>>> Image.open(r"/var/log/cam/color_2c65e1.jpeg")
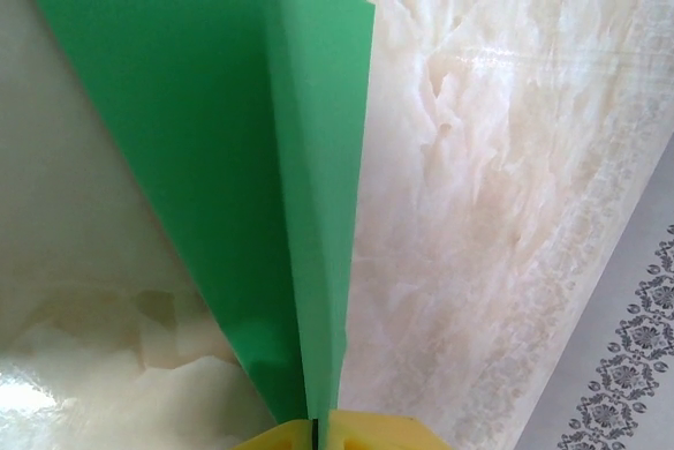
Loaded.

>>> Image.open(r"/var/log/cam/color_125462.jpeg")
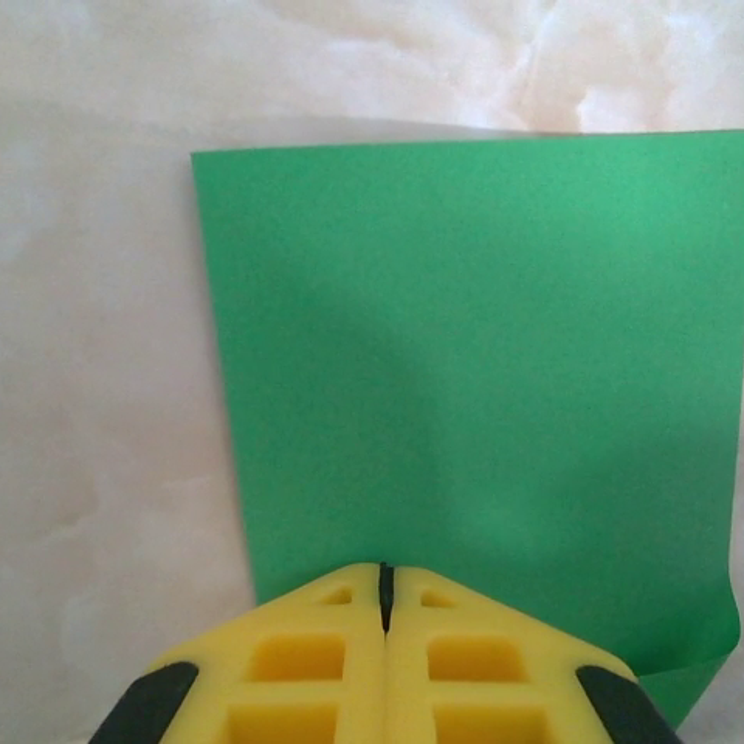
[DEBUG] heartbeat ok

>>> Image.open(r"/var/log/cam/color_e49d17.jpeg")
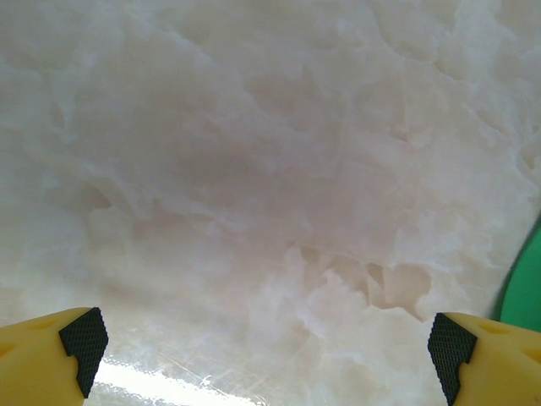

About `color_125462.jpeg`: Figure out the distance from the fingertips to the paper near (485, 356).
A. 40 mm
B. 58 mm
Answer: A
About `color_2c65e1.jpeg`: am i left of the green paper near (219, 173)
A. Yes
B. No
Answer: B
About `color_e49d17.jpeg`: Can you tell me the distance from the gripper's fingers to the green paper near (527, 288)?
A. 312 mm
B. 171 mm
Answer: B
